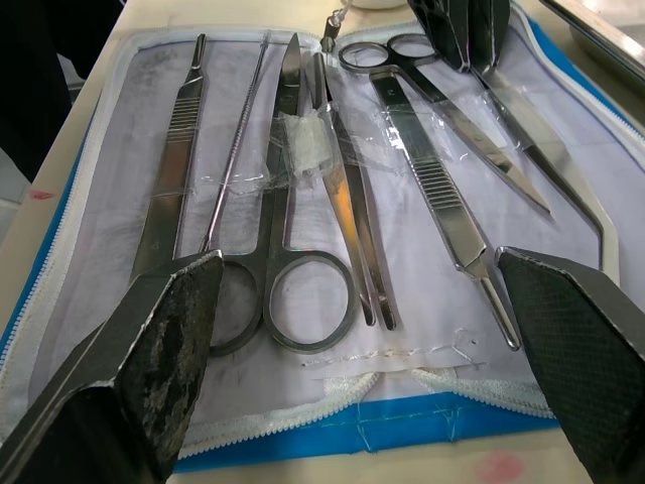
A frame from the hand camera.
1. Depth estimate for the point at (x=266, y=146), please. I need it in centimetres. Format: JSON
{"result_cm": 12.8}
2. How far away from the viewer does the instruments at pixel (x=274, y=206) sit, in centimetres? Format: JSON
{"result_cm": 11.3}
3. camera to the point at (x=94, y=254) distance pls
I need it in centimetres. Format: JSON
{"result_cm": 10.2}
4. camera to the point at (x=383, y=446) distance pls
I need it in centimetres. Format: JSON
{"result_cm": 7.7}
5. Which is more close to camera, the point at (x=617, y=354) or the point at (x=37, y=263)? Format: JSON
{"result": "point at (x=617, y=354)"}
